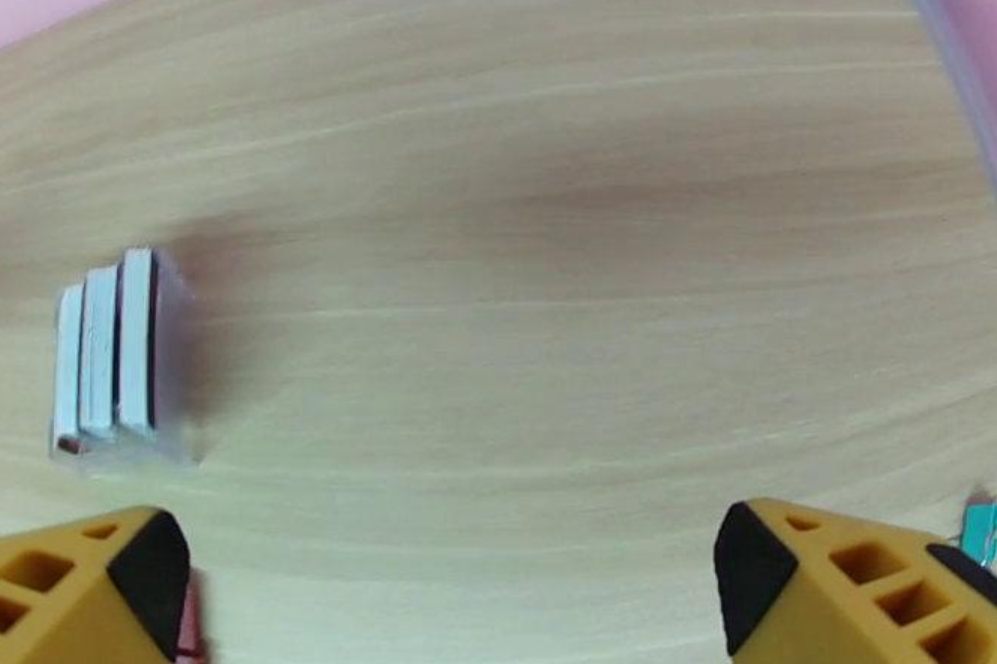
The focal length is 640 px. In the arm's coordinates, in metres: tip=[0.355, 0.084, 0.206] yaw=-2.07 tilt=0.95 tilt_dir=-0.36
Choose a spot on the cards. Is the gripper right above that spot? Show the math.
Cards: pixel (108, 360)
Where the gripper would land: (536, 536)
Error right in the picture ≈ -0.198 m
Error up in the picture ≈ 0.075 m
Picture right, in the arm's axes = (cos(yaw), sin(yaw)) = (cos(-2.07), sin(-2.07)) = (-0.479, -0.878)
Picture up, in the arm's axes = (-sin(yaw), cos(yaw)) = (0.878, -0.479)
Move = error right · picture right + error up · picture up = -0.198 · (-0.479, -0.878) + 0.075 · (0.878, -0.479) = (0.161, 0.138) m
Target = tip + move = (0.355, 0.084) + (0.161, 0.138) = (0.516, 0.222) m
Distance to move = √(0.161² + 0.138²) = 0.212 m
Lined up (within 0.02 m)? 0.212 ≥ 0.02, so no
